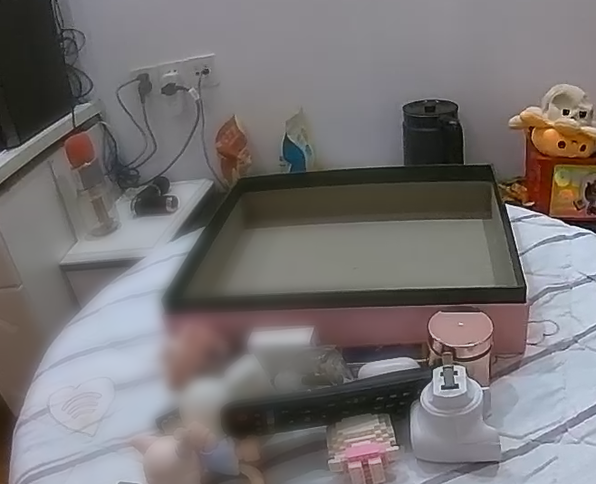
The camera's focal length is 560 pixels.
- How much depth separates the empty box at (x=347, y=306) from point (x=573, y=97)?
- 0.64 m
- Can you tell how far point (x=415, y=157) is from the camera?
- 1.28 m
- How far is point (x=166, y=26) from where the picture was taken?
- 1.37 m
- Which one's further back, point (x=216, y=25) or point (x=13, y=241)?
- Point (x=216, y=25)
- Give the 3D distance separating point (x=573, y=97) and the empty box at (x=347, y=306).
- 0.90 m
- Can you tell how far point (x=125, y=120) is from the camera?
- 1.50 m
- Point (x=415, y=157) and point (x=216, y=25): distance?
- 0.60 m
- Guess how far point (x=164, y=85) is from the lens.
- 1.43 m
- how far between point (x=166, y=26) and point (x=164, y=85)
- 0.16 m
